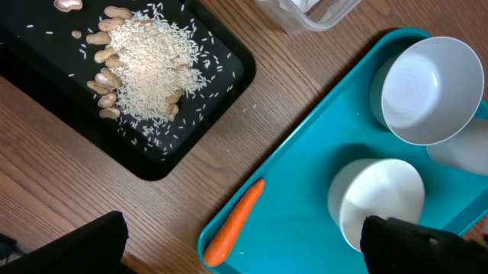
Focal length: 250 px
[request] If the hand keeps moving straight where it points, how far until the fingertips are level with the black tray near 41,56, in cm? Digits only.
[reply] 21.6
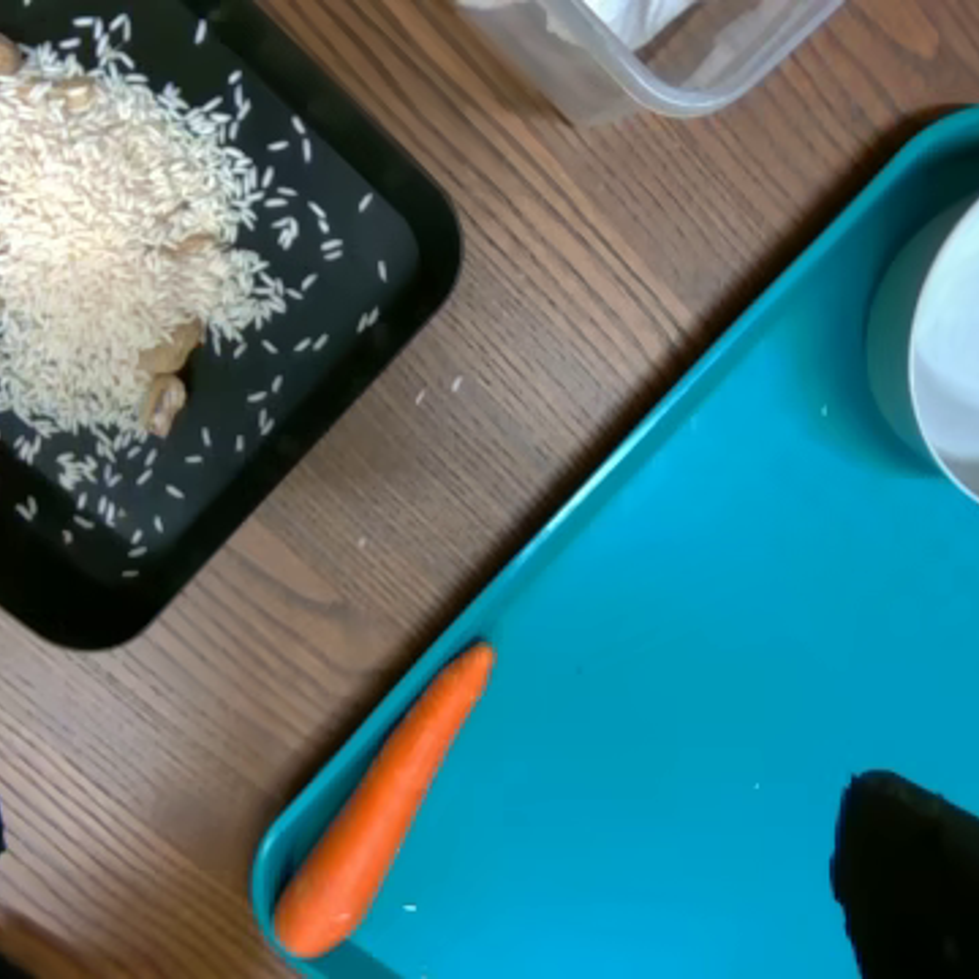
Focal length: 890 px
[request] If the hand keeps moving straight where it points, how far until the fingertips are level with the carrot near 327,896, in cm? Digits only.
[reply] 15.2
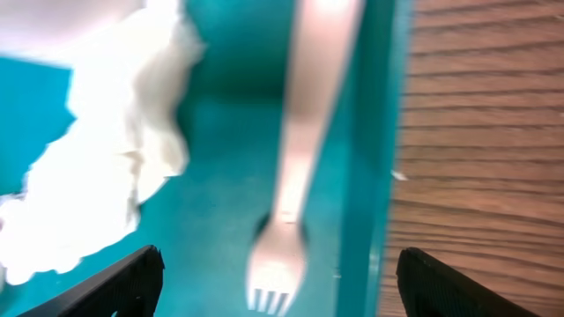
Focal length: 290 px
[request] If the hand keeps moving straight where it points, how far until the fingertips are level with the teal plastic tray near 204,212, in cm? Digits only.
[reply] 4.0
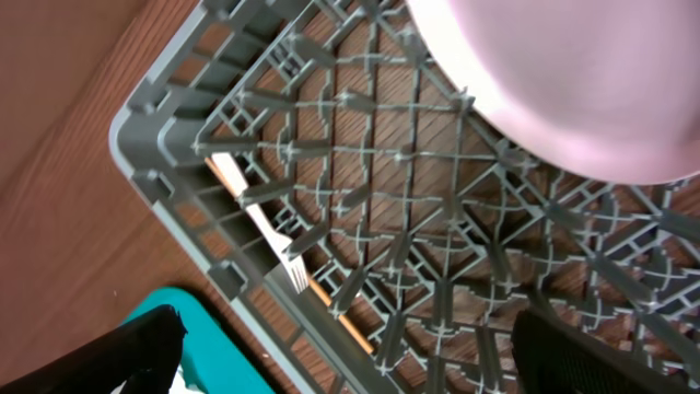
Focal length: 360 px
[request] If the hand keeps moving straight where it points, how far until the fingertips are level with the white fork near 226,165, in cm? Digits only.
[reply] 24.7
